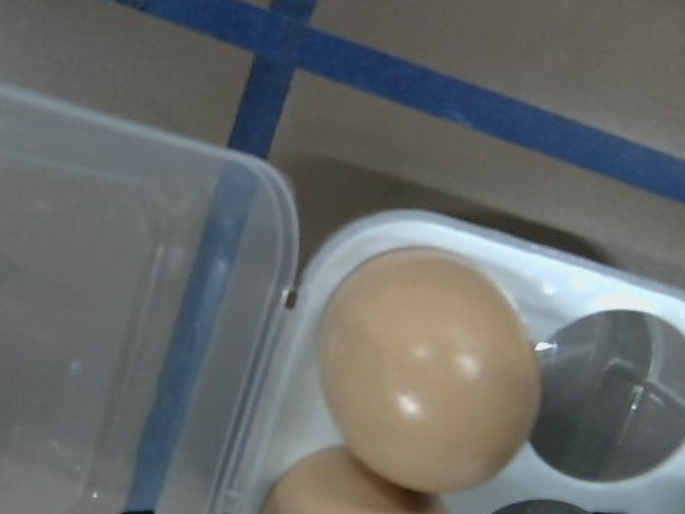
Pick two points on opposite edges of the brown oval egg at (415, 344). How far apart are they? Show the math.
Physical span ≈ 4.6 cm
Opposite edges: (372, 259), (483, 480)
Span in the image = sqrt((483 - 372)^2 + (480 - 259)^2) = 247 px
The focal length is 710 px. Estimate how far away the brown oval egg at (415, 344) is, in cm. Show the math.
Depth = focal length * physical span / span in the image = 710 * 4.6 / 247 = 13.2 cm
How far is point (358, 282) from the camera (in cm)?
13.7
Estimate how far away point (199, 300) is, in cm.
17.6
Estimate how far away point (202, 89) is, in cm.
16.8
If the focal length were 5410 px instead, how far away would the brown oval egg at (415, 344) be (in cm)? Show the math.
Depth = focal length * physical span / span in the image = 5410 * 4.6 / 247 = 100.8 cm
